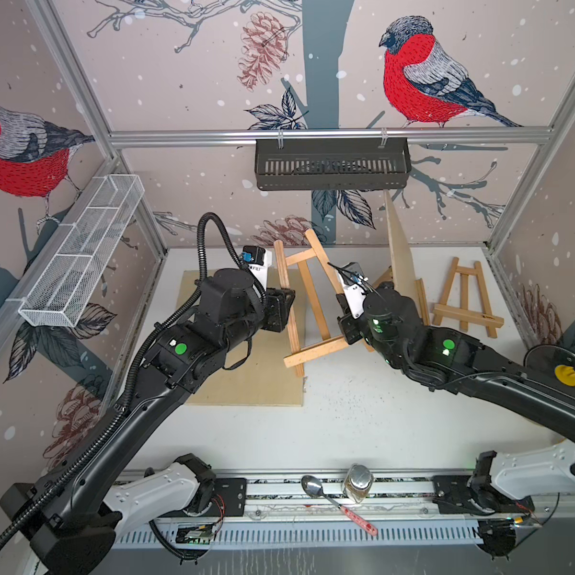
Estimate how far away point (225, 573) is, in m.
0.670
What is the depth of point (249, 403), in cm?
87.1
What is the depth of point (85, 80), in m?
0.827
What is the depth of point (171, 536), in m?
0.709
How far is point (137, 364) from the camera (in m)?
0.449
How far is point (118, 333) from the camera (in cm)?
101.9
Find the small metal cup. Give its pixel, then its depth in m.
(358, 482), 0.670 m
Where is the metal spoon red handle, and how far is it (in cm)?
(312, 487), 75.2 cm
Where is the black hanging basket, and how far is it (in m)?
(286, 164), 1.078 m
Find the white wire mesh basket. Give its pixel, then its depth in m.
(56, 300), 0.706 m
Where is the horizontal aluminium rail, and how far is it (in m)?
(384, 139), 0.916 m
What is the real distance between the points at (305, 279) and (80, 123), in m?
0.707
